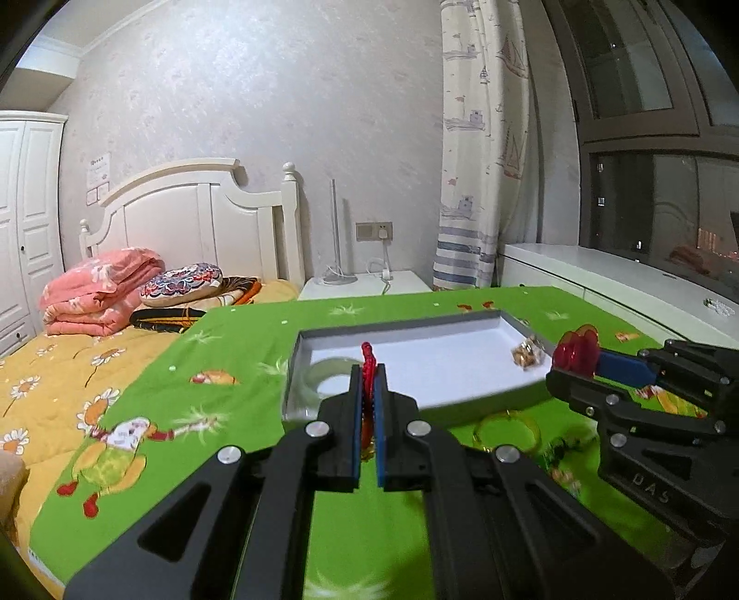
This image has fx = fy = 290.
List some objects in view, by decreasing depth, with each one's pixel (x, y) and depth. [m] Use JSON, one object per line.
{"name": "white nightstand", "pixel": [402, 282], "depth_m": 1.173}
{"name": "white bed", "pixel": [190, 211], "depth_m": 1.163}
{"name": "patterned pillow", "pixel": [197, 281], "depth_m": 0.912}
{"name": "white curtain", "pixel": [486, 104], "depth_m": 0.782}
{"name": "white shallow tray", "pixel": [447, 361], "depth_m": 0.320}
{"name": "pale green jade bangle", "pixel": [318, 372], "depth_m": 0.294}
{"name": "yellow bangle", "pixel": [509, 415], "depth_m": 0.223}

